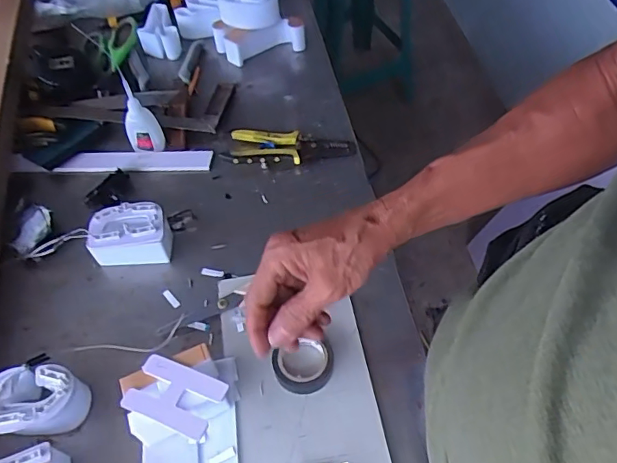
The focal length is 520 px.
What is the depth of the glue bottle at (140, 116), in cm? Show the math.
Endpoints: (118, 68), (154, 151)
Actual size ≈ 11.7 cm
Size in the image = √((154 - 118)² + (151 - 68)²) = 90 px
Distance = focal length · actual size / size in the image = 520 · 11.7 / 90 = 67.6 cm
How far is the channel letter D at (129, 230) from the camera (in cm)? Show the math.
Endpoints: (87, 235), (173, 235)
Actual size ≈ 9.9 cm
Size in the image = 173 - 87 = 86 px
Distance = focal length · actual size / size in the image = 520 · 9.9 / 86 = 59.9 cm
